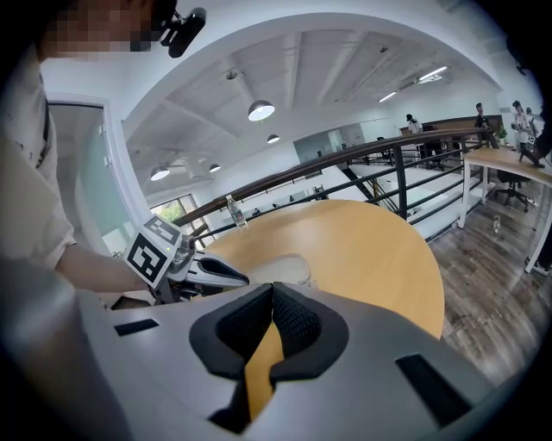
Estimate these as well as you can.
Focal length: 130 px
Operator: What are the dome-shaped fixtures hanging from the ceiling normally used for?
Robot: They are normally used to light the room.
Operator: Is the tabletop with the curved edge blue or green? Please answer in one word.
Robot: Tan
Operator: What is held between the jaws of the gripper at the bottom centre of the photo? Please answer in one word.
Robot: Nothing
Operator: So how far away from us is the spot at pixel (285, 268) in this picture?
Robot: 1.0 feet
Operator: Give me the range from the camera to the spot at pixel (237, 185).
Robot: 19.5 feet
